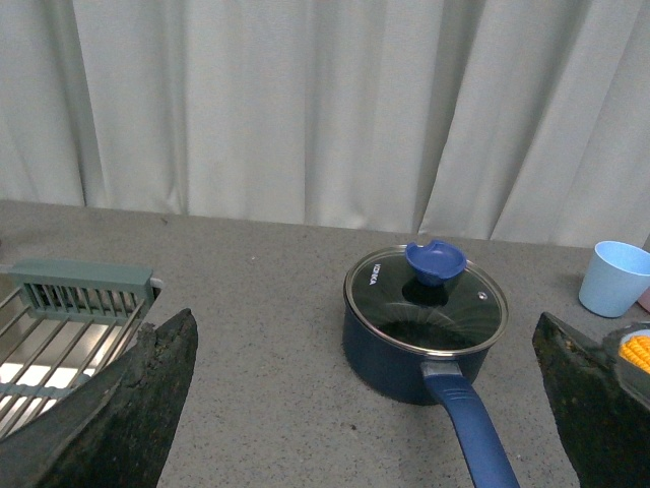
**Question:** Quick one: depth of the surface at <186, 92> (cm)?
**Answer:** 60.0 cm

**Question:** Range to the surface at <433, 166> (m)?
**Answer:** 0.644 m

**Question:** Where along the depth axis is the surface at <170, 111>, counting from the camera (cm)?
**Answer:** 62.9 cm

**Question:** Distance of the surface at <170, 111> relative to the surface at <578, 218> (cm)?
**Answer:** 69.2 cm

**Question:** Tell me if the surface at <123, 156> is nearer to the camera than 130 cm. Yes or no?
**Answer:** Yes

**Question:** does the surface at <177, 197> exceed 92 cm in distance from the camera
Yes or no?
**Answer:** No

